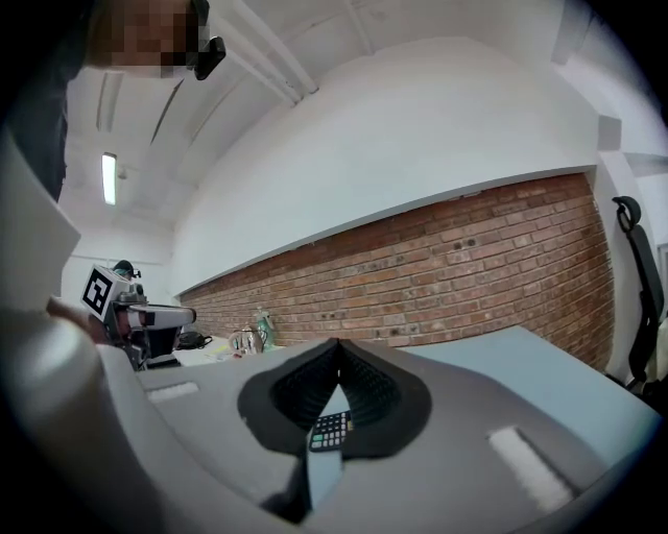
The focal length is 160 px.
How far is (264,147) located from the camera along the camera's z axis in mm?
1137

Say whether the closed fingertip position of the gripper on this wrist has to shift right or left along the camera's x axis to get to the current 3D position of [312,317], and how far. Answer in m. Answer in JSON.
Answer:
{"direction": "left", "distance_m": 0.144}

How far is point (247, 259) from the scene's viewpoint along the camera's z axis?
1069mm

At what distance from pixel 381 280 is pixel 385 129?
80.2cm

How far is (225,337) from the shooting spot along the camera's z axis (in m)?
1.423

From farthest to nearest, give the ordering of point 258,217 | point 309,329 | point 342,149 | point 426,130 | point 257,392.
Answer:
point 258,217, point 309,329, point 342,149, point 426,130, point 257,392

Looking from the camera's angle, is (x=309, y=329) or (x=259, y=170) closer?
(x=309, y=329)

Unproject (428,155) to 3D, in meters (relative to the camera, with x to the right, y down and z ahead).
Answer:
(0.416, -0.483, 0.586)

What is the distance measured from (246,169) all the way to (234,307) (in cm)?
130.3

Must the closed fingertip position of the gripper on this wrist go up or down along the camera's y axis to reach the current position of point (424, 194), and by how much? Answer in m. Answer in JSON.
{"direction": "up", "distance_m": 0.338}

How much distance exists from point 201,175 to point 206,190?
0.385 m

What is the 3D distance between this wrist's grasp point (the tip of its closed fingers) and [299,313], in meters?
0.960

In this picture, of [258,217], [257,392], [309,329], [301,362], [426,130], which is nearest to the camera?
[257,392]

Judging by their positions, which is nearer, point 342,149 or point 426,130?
point 426,130

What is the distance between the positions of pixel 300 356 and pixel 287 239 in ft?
2.893

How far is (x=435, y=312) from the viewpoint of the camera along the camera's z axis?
25.60 inches

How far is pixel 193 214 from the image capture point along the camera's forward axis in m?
1.858

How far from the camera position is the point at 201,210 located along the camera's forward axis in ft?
5.497

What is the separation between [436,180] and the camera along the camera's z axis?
0.570 meters

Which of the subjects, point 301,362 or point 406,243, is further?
point 406,243

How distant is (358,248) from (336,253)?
13.4 centimetres

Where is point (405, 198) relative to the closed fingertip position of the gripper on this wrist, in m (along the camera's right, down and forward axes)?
(0.302, -0.325, 0.522)

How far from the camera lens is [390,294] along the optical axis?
754mm

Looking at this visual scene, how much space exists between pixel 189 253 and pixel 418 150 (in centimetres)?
277.5

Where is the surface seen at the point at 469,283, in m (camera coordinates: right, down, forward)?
(0.598, 0.098, 0.595)

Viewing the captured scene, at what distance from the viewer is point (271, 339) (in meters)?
1.038

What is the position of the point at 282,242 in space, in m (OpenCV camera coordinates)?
(-0.328, -0.116, 0.918)
